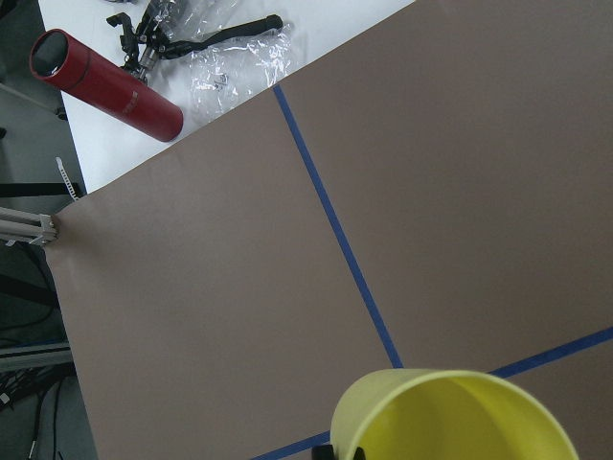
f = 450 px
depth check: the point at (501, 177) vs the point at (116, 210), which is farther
The point at (116, 210)
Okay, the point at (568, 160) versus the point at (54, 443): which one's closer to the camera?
The point at (568, 160)
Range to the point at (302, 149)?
Around 52.8 cm
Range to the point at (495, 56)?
Around 46.8 cm
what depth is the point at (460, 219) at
Around 45.9 cm
